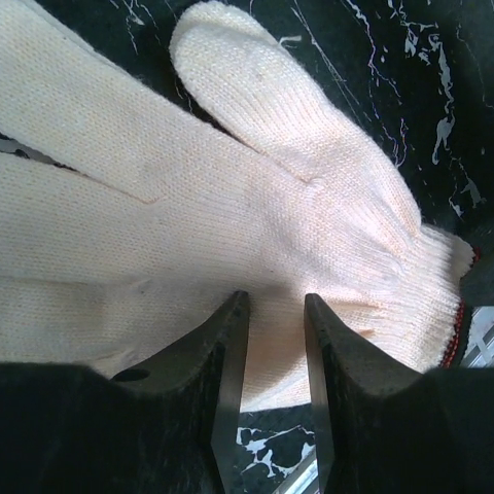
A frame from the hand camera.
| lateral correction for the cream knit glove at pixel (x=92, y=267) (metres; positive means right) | -0.056 |
